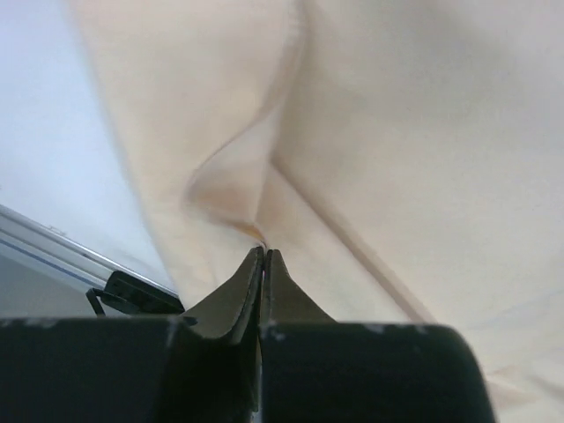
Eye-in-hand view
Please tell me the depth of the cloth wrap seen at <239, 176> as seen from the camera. 252 millimetres
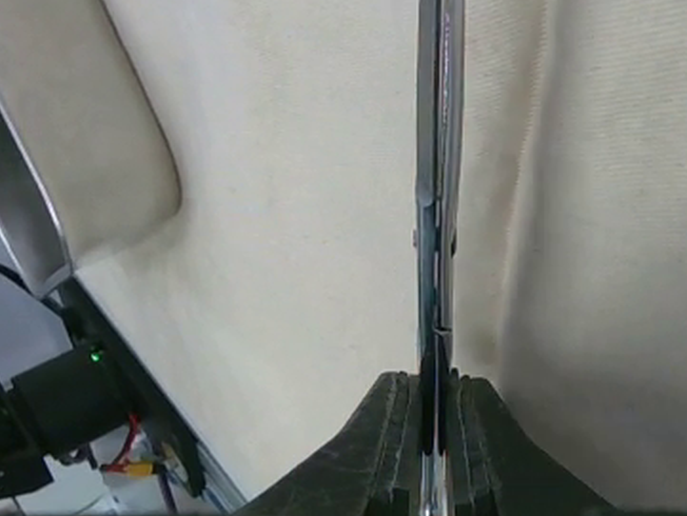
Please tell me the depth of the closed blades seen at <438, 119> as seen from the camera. 122 millimetres
